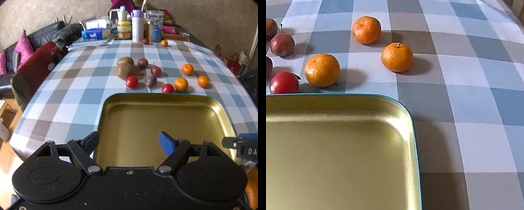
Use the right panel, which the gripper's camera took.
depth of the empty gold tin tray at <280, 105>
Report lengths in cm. That's 28.3 cm.
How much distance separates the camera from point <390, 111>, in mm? I'd say 293 mm.
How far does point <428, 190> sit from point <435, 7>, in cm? That's roughly 37.7 cm.
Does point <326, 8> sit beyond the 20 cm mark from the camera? Yes
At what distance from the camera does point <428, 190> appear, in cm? It's about 25.1 cm away.
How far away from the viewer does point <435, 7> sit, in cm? Roughly 50.9 cm from the viewpoint.
